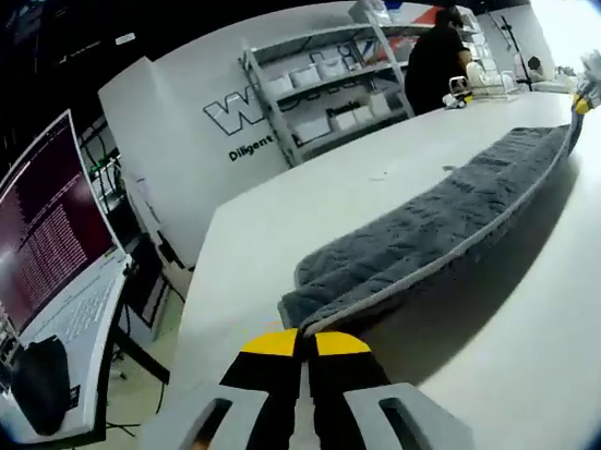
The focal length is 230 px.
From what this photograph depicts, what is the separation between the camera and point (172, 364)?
0.767 feet

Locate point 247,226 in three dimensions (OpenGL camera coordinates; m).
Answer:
(-0.138, -0.003, -0.588)

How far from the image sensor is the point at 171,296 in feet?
7.282

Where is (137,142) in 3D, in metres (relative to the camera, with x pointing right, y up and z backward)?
(-1.770, 0.907, -1.955)

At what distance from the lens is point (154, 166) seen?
2.098 meters

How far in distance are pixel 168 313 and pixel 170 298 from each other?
0.290 metres

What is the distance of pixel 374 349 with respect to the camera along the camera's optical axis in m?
0.166

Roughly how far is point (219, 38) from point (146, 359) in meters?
3.060

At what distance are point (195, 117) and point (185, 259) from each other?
5.392 feet

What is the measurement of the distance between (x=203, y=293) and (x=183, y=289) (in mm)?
2379

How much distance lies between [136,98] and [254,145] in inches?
61.18

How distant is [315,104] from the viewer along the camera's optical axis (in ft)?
8.360

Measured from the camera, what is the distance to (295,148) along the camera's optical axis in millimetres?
2064

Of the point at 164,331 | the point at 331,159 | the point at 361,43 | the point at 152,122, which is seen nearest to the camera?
the point at 331,159

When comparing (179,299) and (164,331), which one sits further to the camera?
(179,299)

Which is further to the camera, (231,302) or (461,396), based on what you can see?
(231,302)

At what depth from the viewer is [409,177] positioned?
43.1 cm

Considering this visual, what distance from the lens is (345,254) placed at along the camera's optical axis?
27.5cm

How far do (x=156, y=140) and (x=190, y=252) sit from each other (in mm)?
1344

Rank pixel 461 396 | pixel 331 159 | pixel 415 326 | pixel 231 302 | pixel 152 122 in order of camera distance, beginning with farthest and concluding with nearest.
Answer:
1. pixel 152 122
2. pixel 331 159
3. pixel 231 302
4. pixel 415 326
5. pixel 461 396

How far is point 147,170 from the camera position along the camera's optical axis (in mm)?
2070

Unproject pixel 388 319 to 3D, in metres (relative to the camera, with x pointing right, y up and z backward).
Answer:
(0.077, -0.083, -0.180)

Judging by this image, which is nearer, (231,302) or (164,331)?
(231,302)
